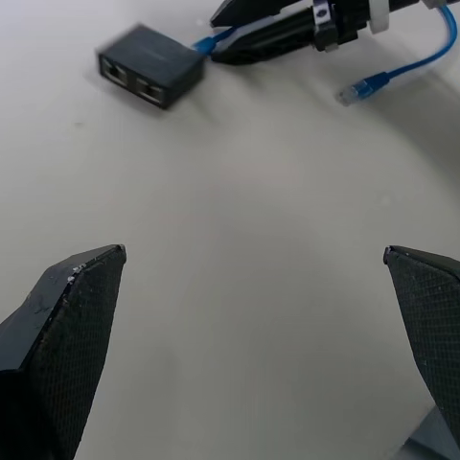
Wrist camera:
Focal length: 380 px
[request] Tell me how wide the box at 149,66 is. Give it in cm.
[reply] 5.5 centimeters.
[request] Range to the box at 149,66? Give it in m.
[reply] 0.220 meters.
